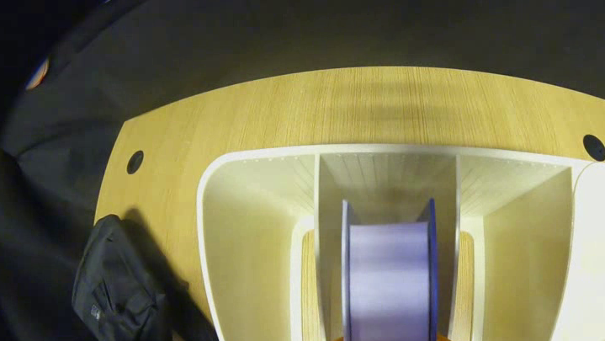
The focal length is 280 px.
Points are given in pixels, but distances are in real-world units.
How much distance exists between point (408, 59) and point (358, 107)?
10.9cm

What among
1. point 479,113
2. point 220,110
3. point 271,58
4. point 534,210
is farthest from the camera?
point 220,110

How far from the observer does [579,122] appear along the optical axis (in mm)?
248

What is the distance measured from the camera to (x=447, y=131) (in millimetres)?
306

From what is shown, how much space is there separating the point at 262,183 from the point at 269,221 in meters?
0.077

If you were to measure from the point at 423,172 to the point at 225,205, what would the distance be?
0.461ft

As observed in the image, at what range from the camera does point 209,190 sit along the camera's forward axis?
177 mm

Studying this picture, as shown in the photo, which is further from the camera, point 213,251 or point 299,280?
point 299,280

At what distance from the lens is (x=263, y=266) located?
0.246 meters

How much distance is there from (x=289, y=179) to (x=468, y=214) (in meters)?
0.199

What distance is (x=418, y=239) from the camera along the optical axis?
4.00 inches

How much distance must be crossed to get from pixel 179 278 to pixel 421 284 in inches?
14.89

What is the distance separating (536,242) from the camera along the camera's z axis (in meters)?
0.140

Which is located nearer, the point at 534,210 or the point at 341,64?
the point at 534,210

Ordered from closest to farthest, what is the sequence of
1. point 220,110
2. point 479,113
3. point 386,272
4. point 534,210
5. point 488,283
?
1. point 386,272
2. point 534,210
3. point 488,283
4. point 479,113
5. point 220,110

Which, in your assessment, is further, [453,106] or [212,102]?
[212,102]

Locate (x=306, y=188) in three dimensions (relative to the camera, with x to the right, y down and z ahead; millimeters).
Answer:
(3, 15, 207)

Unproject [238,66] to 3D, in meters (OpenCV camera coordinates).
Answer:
(-0.109, -0.183, 0.384)

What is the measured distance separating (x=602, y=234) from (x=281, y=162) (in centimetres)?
21.9

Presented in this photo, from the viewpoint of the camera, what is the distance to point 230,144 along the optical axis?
40.2 cm

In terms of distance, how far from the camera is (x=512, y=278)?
0.554 feet

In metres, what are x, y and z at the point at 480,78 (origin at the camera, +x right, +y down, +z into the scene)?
(0.241, -0.173, 0.320)

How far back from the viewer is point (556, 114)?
10.40 inches
